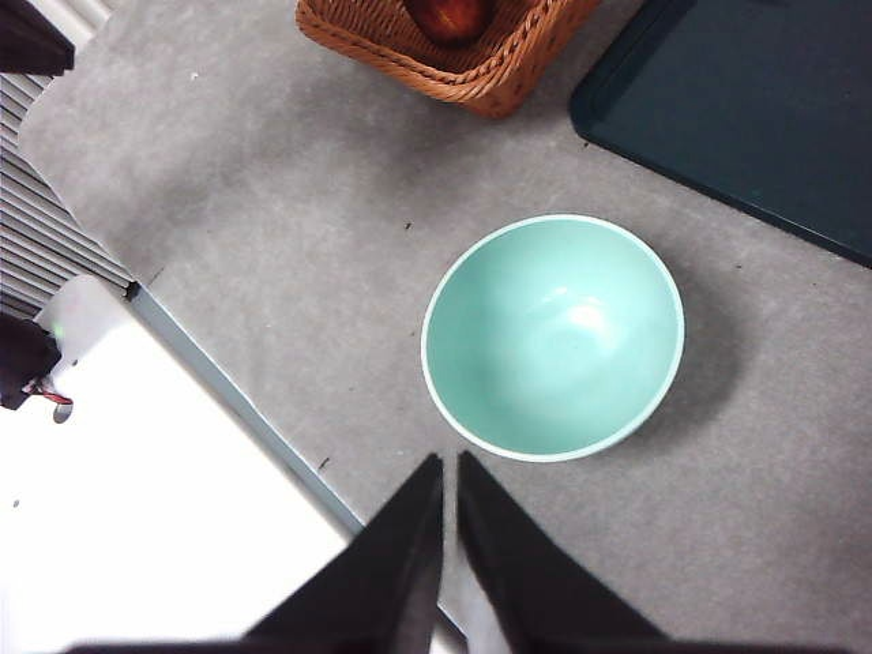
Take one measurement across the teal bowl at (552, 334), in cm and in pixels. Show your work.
Actual size ≈ 12.1 cm
Opposite edges: (421, 338), (683, 338)
Apparent size = 683 − 421 = 262 px
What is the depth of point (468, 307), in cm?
32.6
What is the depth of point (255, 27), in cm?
54.7
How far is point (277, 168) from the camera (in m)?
0.469
